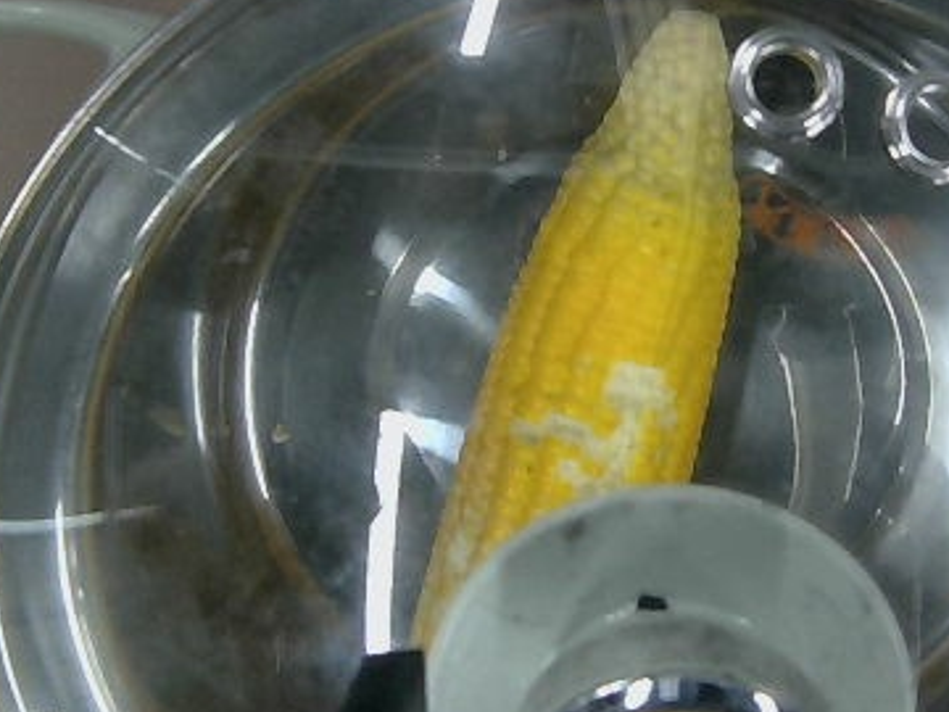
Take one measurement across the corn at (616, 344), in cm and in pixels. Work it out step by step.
True size ≈ 4.4 cm
Endpoints: (507, 313), (712, 373)
Size in the image = √((712 − 507)² + (373 − 313)²) = 214 px
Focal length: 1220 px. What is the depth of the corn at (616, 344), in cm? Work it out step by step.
Depth = focal length × true size / size in the image = 1220 × 4.4 / 214 = 25.1 cm
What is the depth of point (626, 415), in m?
0.243
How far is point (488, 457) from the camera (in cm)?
24.8
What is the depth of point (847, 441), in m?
0.289
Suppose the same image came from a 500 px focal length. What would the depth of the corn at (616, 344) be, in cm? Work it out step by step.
Depth = focal length × true size / size in the image = 500 × 4.4 / 214 = 10.3 cm
